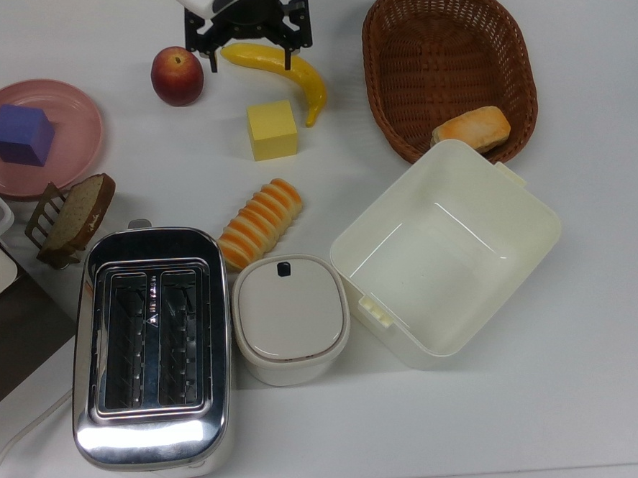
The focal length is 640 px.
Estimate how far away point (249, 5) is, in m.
0.67
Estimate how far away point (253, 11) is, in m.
0.68
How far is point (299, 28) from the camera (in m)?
0.74
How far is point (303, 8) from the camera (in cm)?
72.0
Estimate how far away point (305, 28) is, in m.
0.74
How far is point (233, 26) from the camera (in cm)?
72.2
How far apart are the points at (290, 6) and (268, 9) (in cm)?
4.7
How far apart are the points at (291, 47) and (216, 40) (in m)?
0.09
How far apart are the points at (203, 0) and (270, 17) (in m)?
0.14
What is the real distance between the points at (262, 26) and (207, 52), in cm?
8.2
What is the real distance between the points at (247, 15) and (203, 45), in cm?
10.1
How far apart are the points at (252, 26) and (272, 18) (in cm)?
2.6
